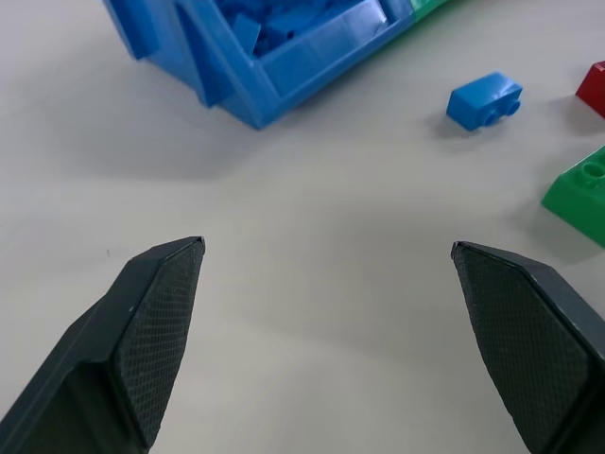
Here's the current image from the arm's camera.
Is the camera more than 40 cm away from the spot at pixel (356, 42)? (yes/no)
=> No.
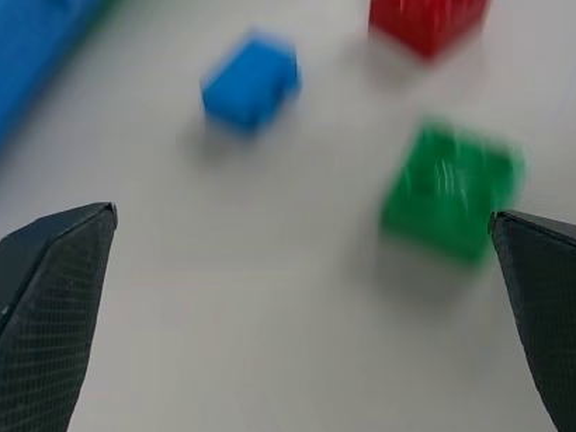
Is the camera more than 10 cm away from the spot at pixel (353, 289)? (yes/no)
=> Yes.
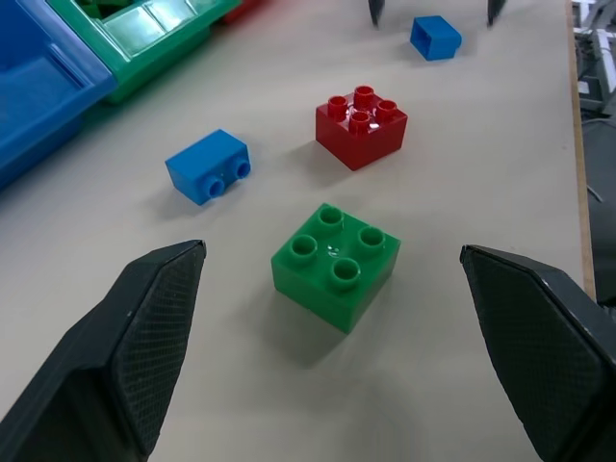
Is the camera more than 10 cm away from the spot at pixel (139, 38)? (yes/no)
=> Yes.
